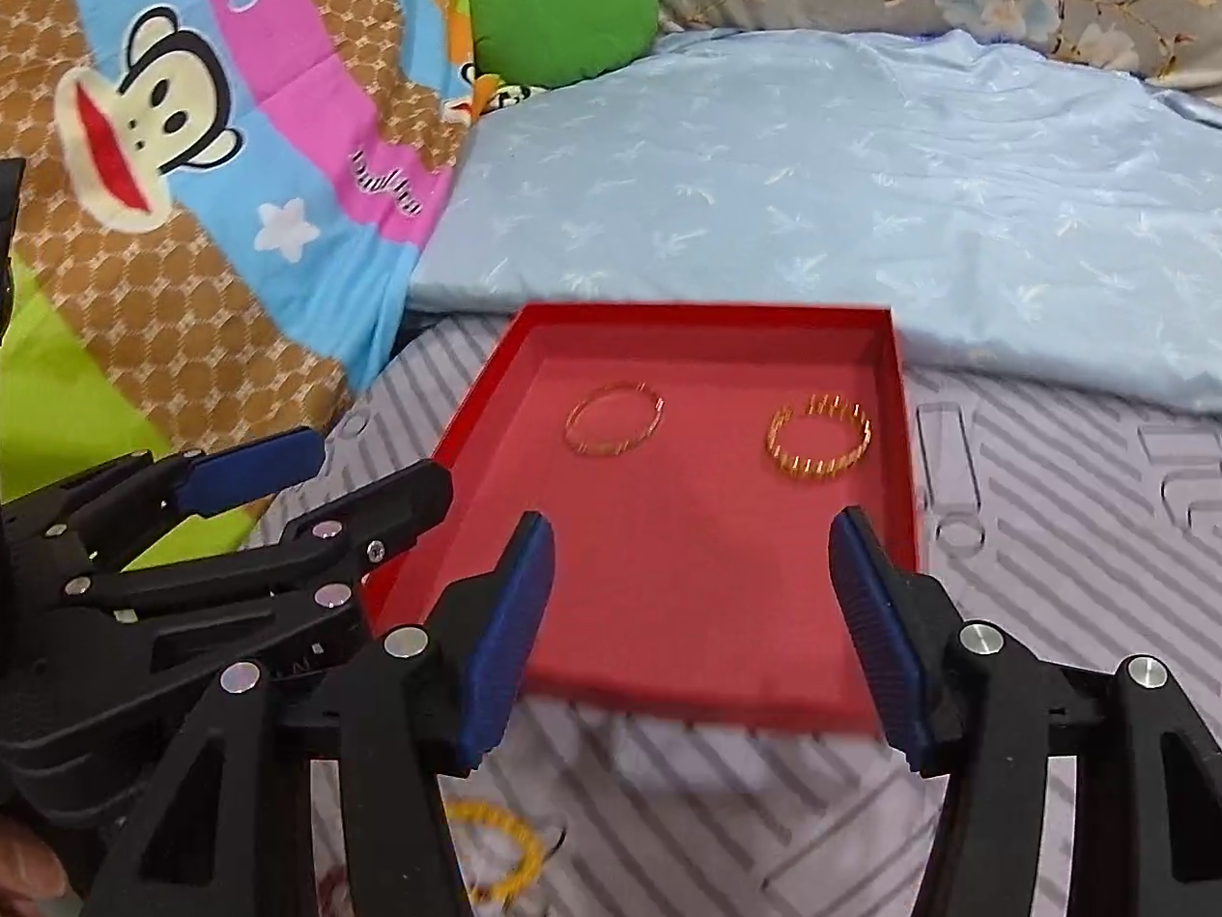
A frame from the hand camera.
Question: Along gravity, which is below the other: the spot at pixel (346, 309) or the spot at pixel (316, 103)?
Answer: spot at pixel (346, 309)

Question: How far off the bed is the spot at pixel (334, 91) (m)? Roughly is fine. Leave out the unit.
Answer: 0.19

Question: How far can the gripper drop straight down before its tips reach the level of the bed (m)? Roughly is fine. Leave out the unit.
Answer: 0.15

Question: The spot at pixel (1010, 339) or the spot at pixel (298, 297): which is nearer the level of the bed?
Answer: spot at pixel (1010, 339)

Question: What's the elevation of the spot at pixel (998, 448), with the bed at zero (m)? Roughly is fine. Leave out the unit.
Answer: 0.00

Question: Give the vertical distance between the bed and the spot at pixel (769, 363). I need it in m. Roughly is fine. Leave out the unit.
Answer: 0.00

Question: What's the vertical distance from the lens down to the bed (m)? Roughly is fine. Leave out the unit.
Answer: 0.26

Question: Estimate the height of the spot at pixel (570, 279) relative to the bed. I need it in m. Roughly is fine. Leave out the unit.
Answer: 0.04

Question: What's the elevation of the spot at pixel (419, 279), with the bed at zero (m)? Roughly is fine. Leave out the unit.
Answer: 0.04

